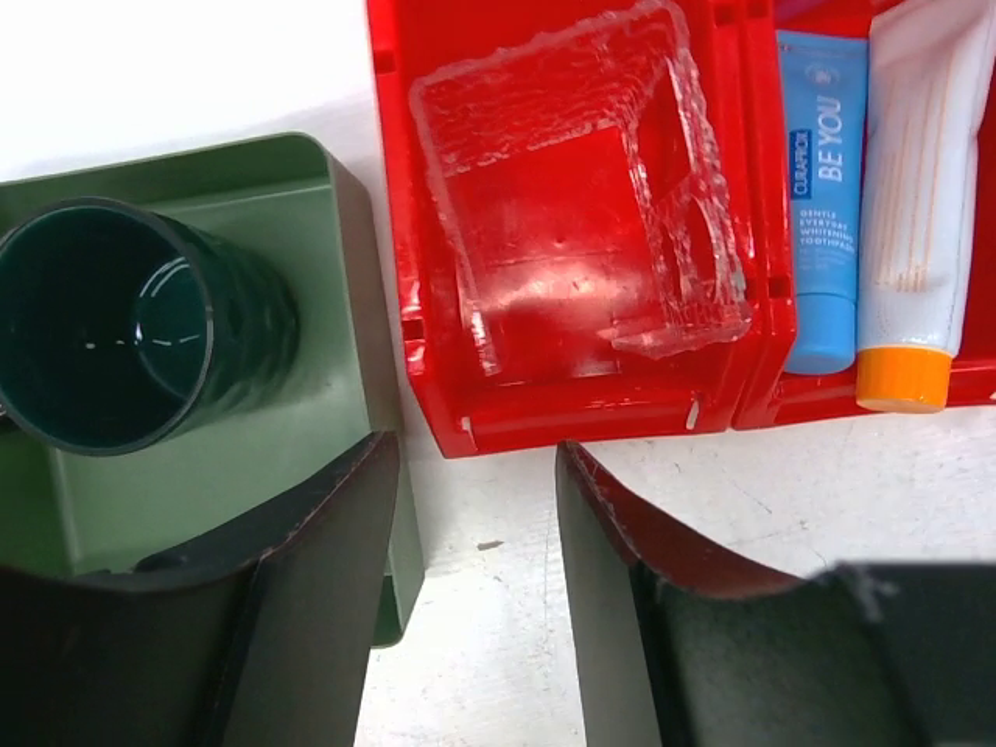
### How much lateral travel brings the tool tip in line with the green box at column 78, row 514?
left by 20.6 cm

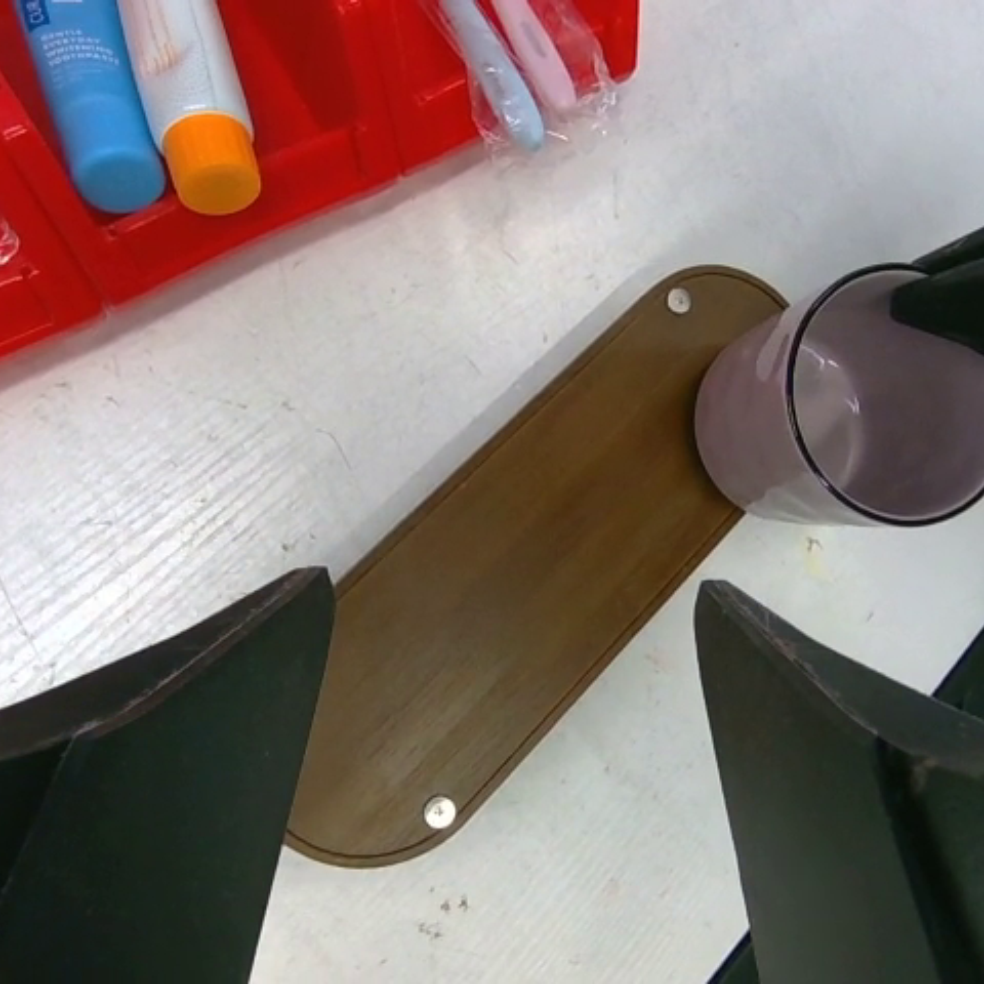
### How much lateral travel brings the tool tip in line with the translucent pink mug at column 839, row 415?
right by 13.1 cm

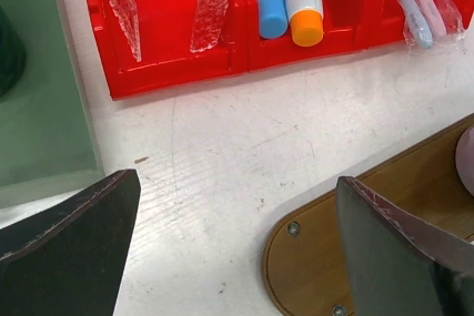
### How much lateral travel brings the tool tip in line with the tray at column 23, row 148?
left by 18.7 cm

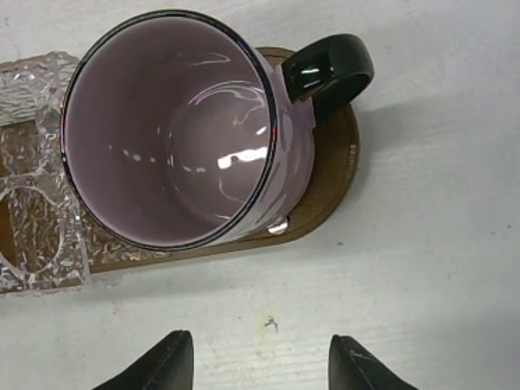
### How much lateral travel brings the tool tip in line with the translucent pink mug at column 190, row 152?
left by 3.7 cm

